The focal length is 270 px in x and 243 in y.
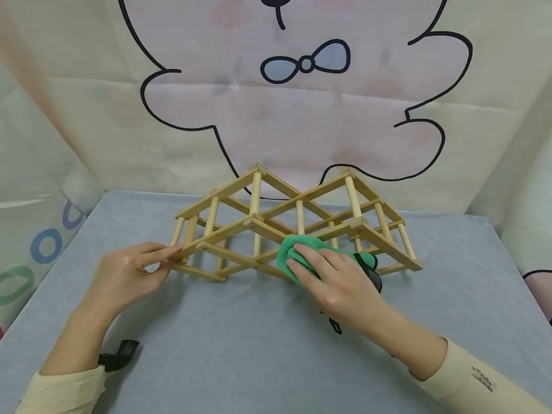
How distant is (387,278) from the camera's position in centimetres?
56.4

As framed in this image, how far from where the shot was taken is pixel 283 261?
386 mm

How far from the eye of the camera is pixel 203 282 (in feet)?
1.77

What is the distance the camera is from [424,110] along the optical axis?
51.2 cm

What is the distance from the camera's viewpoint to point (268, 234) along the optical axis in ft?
1.26

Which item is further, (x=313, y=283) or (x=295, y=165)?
(x=295, y=165)

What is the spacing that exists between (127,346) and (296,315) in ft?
0.91

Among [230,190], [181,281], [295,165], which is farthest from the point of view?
[295,165]

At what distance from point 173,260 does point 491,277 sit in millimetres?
677

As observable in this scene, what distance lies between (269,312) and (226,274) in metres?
0.11

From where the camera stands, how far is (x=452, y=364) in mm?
302

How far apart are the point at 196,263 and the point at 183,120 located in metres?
0.33

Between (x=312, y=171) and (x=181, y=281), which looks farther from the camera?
(x=312, y=171)

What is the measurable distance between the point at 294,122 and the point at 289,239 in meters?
0.31

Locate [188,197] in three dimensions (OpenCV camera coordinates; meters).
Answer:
(-0.222, -0.028, 0.705)

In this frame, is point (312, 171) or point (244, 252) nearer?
point (244, 252)

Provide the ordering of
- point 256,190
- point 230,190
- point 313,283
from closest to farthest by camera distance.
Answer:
point 313,283 < point 256,190 < point 230,190

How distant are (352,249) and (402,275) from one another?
0.410ft

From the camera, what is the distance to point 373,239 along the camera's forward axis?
38.9 cm

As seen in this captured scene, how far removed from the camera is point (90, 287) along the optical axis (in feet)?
1.27

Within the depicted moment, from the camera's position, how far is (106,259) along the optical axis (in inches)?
15.30

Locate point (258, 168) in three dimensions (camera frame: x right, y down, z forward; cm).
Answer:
(-2.8, -6.9, 43.4)

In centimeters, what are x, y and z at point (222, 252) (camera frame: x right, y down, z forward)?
(-8.6, 8.1, 43.9)
